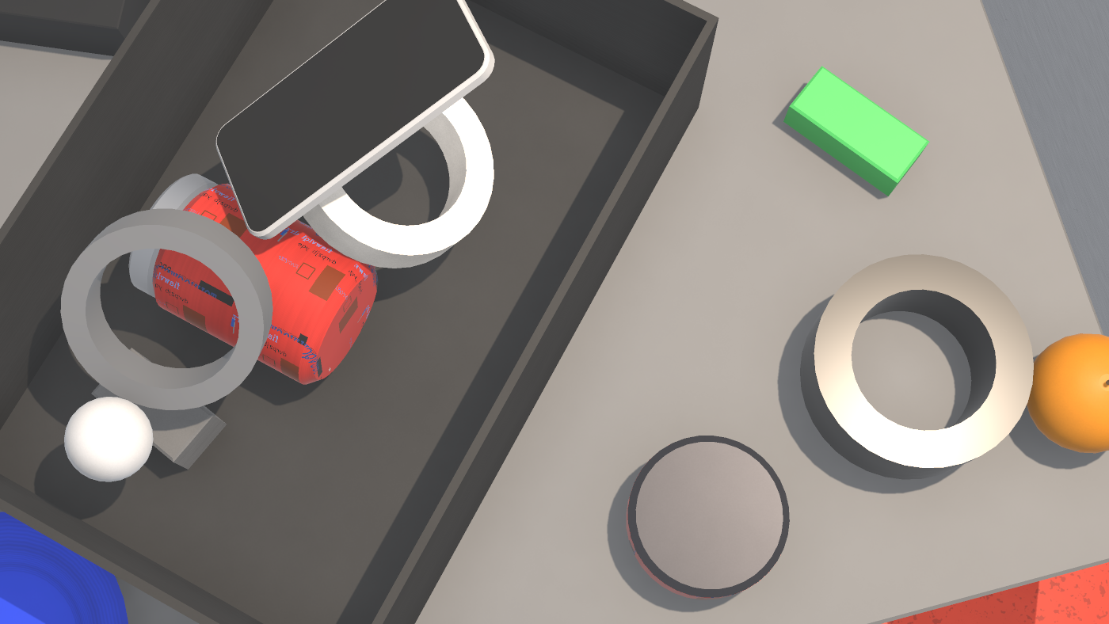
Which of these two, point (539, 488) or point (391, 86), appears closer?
point (391, 86)

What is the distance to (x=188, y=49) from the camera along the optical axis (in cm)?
77.6

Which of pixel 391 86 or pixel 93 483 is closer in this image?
pixel 391 86

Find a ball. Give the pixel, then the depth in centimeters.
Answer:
(108, 439), 69.4 centimeters

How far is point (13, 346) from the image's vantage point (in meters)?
0.754

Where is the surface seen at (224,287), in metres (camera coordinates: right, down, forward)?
(-0.170, -0.012, 0.730)

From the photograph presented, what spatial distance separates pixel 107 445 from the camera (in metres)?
0.693

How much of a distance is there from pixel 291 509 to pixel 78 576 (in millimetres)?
118

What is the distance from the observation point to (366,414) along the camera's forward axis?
0.787 metres

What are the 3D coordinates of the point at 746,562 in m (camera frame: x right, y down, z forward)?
(0.100, 0.130, 0.733)

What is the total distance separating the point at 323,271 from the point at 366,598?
180mm

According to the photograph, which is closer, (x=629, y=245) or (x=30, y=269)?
(x=30, y=269)

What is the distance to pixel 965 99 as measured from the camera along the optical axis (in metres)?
0.830

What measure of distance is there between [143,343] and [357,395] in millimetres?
126

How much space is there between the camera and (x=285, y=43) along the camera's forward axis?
84.1 centimetres

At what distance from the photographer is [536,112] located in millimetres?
828

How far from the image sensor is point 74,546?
655 millimetres

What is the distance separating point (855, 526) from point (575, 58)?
314 millimetres
